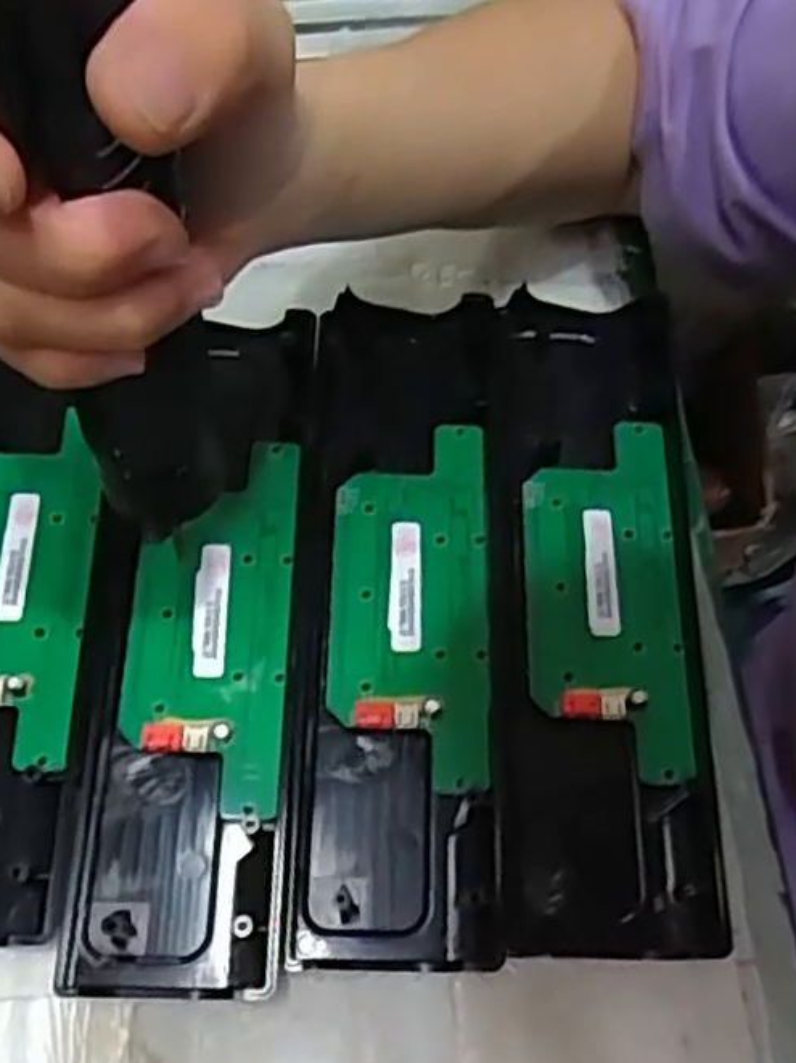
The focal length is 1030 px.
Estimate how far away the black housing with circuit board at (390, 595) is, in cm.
36.3
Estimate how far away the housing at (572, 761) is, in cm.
36.1
